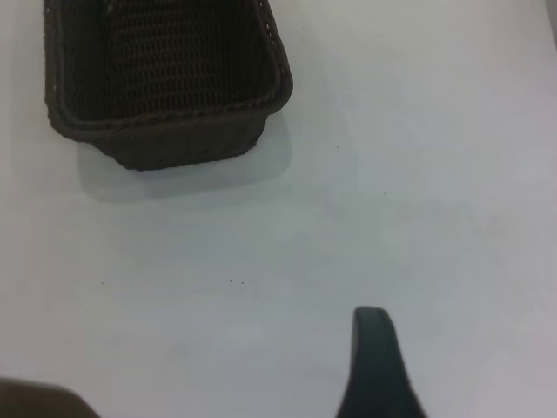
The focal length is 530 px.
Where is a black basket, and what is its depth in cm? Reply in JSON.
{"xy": [166, 83], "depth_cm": 54.8}
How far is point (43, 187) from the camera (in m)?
0.493
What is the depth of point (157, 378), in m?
0.413
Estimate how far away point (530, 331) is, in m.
0.449
